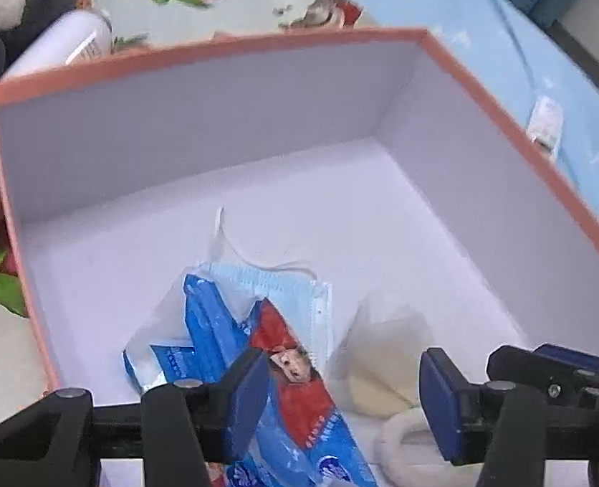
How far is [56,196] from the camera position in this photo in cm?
31.9

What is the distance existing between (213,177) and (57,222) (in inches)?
4.62

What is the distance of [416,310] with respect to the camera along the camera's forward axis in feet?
1.194

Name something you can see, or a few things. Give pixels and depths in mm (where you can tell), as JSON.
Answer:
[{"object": "blue plastic packet", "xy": [290, 431]}, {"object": "blue face mask", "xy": [276, 287]}, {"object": "open orange-rimmed box", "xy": [562, 187], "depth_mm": 306}, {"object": "white fluffy hair tie", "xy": [412, 460]}]

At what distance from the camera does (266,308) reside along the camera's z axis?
307 mm

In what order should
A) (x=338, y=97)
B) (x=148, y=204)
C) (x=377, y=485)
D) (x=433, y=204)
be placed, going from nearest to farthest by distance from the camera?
(x=377, y=485)
(x=148, y=204)
(x=338, y=97)
(x=433, y=204)

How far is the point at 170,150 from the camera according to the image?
346 mm

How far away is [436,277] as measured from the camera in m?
0.385

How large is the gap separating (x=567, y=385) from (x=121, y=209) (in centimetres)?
29.0

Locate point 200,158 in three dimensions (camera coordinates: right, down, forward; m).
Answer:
(-0.069, -0.059, 0.368)

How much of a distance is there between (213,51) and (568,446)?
0.280 m

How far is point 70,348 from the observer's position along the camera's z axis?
29.1 centimetres

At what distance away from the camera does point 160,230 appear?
349 mm

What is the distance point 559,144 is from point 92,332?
0.494 m

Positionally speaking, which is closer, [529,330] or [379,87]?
[529,330]

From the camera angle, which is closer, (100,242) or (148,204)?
(100,242)

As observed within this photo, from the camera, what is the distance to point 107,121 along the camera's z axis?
0.293 m

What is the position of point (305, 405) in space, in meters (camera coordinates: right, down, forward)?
(0.002, 0.089, 0.287)
